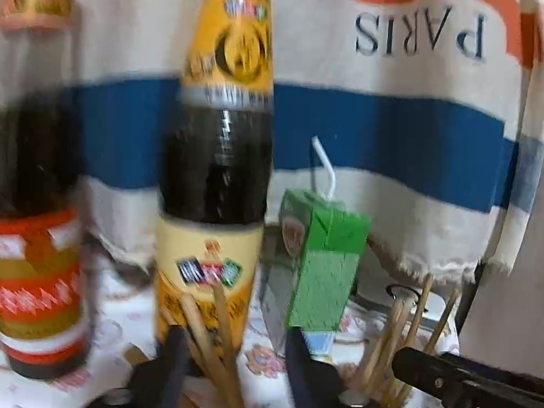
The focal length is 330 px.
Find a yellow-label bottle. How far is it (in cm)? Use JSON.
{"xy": [217, 157], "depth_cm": 15.2}
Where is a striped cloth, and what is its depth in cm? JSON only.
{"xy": [412, 18], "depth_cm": 16.9}
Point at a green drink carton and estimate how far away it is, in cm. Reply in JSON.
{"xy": [322, 238], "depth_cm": 19.5}
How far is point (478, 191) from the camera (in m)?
0.17
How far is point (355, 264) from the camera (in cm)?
20.5
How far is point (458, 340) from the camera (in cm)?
29.4
